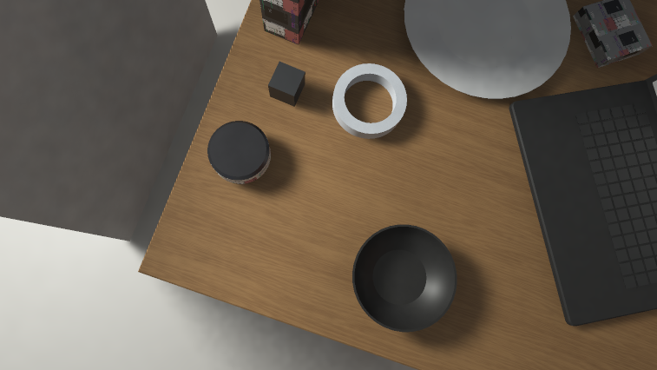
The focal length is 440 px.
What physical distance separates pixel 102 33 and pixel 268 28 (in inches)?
17.90

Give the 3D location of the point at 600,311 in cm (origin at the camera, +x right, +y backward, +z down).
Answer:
(38.0, -61.6, 17.7)

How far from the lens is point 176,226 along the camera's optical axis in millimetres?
617

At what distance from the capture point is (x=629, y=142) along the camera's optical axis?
2.192ft

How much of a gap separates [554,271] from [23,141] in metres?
0.906

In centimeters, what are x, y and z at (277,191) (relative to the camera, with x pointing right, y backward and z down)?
(-7.4, -63.5, 1.0)

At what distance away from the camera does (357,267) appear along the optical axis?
590 millimetres

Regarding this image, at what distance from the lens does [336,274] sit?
617mm

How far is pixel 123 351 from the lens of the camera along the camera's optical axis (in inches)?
52.17

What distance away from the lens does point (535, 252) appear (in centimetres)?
64.0

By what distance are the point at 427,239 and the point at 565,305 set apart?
0.217 metres

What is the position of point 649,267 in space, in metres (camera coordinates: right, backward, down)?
(0.460, -0.632, 0.118)

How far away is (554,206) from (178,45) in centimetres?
107.6

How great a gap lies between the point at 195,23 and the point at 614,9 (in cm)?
108.2

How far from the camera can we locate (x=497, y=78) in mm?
679

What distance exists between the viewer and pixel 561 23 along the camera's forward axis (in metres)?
0.701

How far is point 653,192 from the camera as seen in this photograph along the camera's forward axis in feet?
2.149

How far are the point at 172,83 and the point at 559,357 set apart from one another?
46.73 inches
